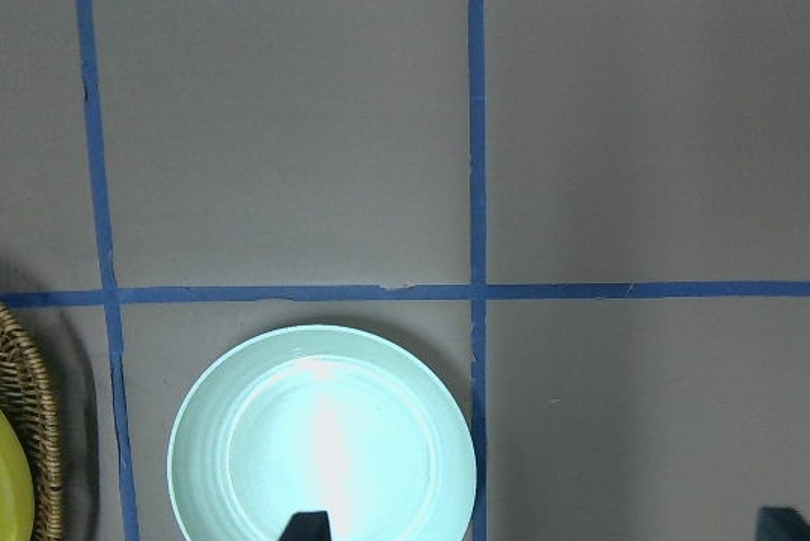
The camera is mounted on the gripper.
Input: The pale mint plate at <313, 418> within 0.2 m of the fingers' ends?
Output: no
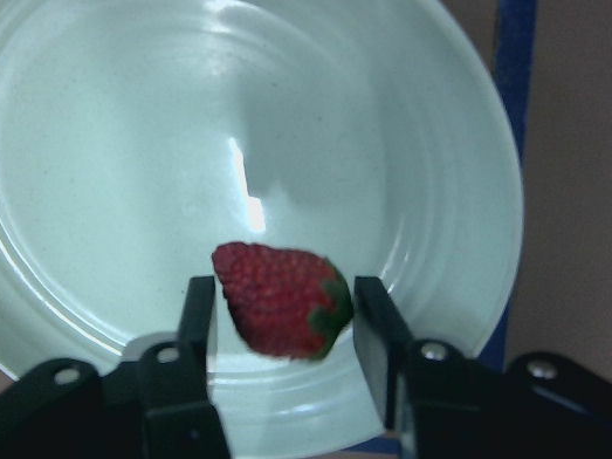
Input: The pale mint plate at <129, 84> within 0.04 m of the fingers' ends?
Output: no
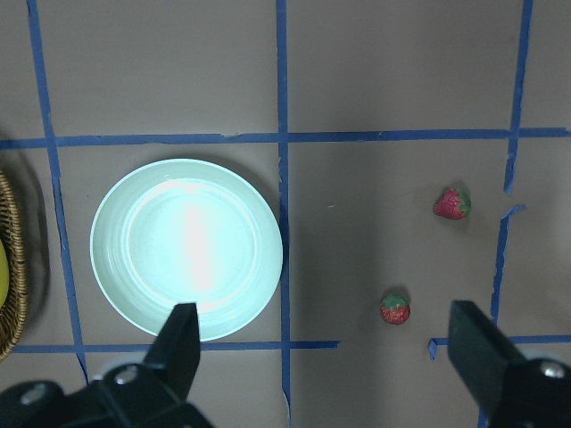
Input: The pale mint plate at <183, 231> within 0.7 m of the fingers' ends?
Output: yes
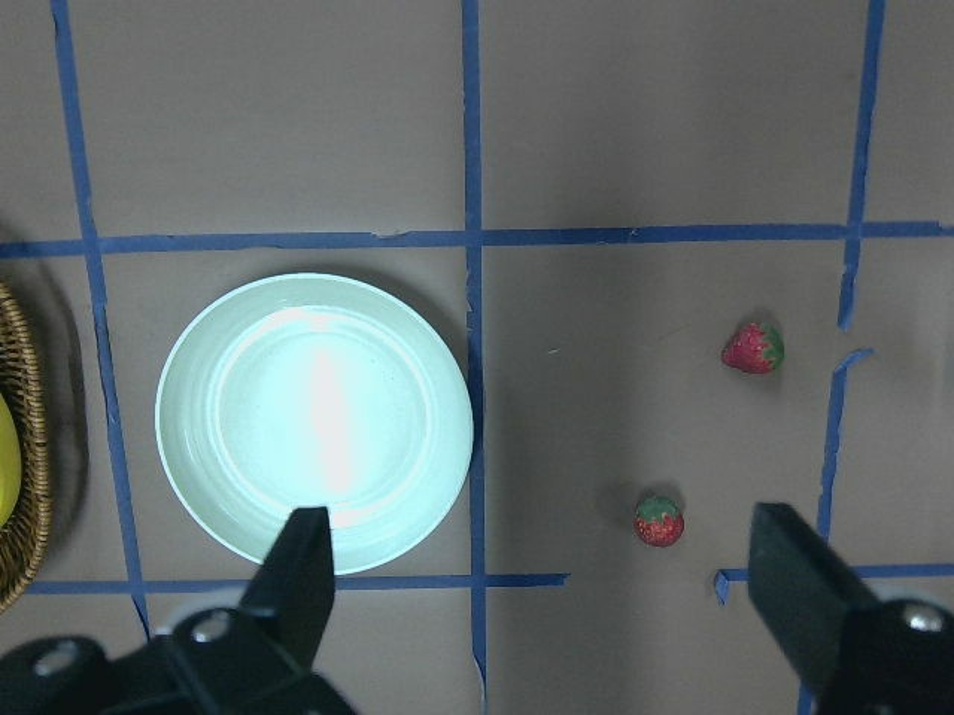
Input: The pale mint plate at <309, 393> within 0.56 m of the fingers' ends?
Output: yes
